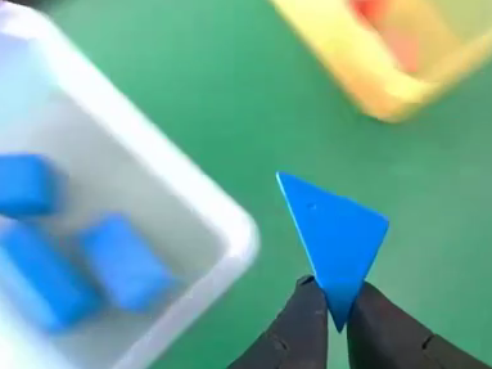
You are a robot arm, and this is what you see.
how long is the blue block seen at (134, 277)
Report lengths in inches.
2.2 inches
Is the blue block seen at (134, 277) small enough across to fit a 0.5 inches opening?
no
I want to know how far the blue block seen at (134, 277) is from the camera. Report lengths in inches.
9.0 inches
